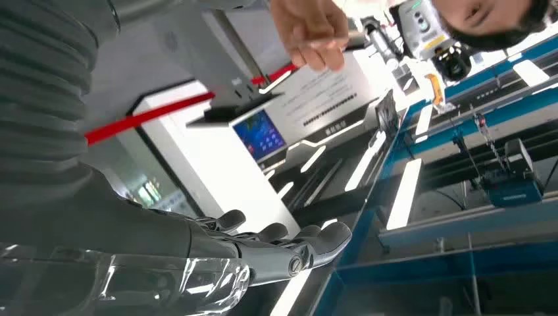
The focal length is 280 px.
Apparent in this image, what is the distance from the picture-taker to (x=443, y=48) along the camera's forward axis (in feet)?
5.791

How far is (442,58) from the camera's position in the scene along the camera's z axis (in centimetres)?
183.7

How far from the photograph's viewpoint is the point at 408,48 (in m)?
1.783

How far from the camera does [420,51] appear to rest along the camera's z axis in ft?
5.742

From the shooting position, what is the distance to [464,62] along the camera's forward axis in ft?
5.999
